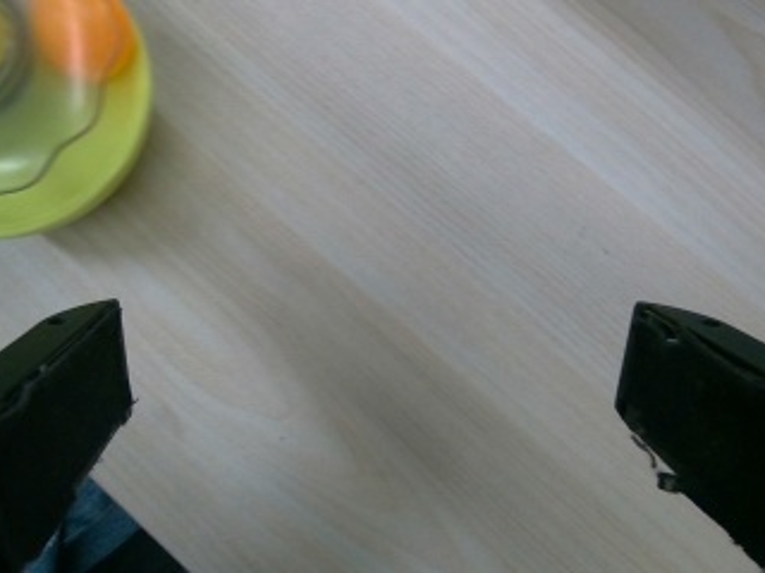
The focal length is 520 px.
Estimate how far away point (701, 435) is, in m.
0.07
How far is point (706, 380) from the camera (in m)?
0.07
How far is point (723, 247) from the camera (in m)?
0.17
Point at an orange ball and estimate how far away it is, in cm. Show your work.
Position in the image: (82, 29)
Edges: (37, 40), (135, 40)
Apparent size = 135 - 37 = 98 px
Physical size ~ 2.5 cm
Depth = focal length * physical size / apparent size = 520 * 2.5 / 98 = 13.3 cm
